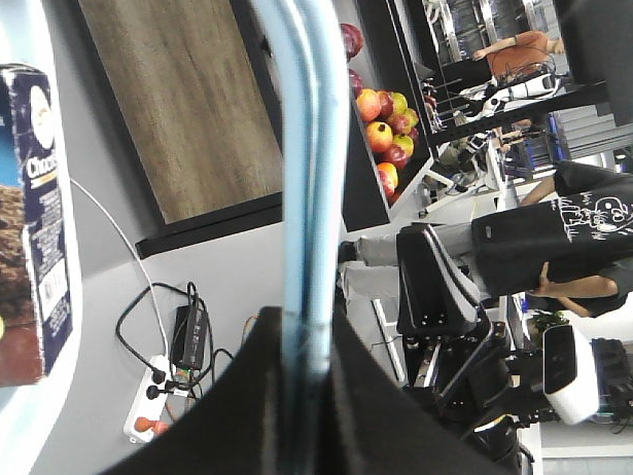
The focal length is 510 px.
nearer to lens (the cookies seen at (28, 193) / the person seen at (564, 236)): cookies
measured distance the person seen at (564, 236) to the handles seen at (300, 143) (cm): 212.1
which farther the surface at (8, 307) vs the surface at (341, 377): surface at (8, 307)
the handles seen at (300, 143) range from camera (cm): 8.4
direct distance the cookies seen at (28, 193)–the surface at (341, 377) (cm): 15.2
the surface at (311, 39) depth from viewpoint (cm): 8.0
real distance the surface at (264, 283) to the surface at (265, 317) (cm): 196.6
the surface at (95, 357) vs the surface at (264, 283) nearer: surface at (95, 357)
